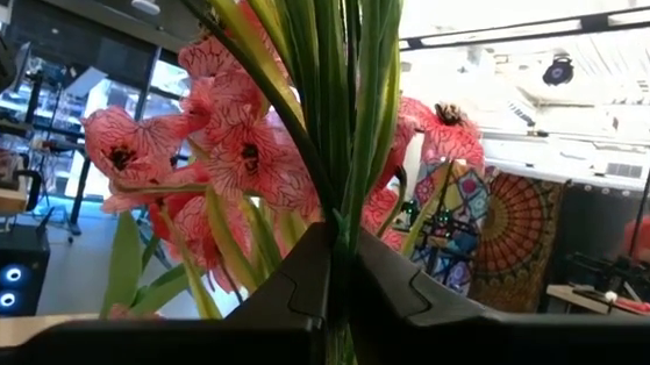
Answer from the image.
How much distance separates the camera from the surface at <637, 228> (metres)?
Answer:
Roughly 2.677 metres from the viewpoint.
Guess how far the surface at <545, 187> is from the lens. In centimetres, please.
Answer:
Approximately 374.5 centimetres.
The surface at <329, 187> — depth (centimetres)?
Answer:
I'd estimate 10.0 centimetres.
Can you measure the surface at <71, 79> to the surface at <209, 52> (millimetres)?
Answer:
Around 4323 millimetres, point to point.
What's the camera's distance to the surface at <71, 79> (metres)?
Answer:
The camera is 3.554 metres from the surface at <71, 79>.
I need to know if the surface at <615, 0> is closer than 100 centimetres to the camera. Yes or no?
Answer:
No
